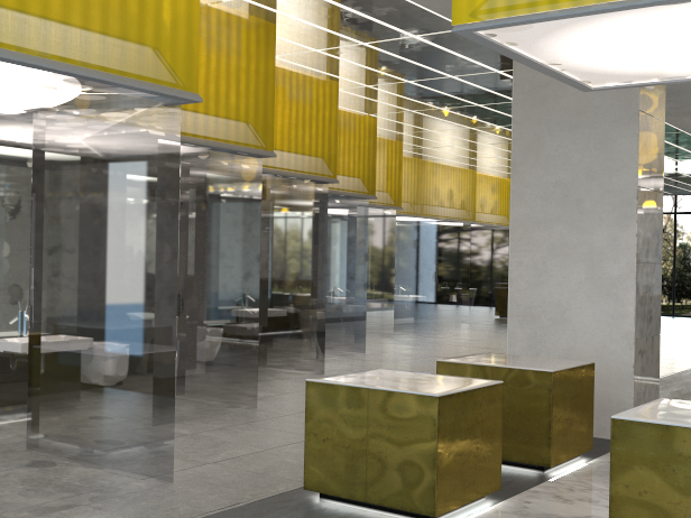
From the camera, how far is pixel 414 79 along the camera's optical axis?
19.9 metres

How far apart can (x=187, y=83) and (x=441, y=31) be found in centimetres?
737

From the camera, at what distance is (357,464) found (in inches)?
359

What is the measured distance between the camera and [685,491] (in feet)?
26.0

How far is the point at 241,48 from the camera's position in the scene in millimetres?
14163

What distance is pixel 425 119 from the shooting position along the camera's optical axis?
2552 cm

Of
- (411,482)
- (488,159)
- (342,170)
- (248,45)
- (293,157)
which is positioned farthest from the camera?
(488,159)

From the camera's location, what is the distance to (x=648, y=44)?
29.4ft

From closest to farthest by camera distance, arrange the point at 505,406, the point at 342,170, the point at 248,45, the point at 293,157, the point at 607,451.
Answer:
1. the point at 505,406
2. the point at 607,451
3. the point at 248,45
4. the point at 293,157
5. the point at 342,170

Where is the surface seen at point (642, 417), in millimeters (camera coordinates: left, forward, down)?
(-2140, 8170, 1201)

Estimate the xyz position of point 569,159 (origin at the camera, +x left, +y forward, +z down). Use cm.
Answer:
(-293, 1452, -137)

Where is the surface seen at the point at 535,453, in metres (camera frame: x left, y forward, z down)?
(-1.97, 11.50, 2.13)

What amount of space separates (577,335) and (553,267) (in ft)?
3.21

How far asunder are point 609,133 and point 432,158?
20.9 metres

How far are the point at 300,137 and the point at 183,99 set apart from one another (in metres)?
9.33

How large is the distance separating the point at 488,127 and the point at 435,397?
19.1m

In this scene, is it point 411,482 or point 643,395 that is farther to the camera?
point 643,395

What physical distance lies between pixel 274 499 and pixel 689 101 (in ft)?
44.5

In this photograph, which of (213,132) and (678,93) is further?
(678,93)

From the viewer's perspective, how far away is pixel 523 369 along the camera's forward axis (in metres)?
11.6

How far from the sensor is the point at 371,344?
27.7m

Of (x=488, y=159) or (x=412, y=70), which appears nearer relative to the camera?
(x=412, y=70)

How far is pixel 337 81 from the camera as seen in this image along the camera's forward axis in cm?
1993
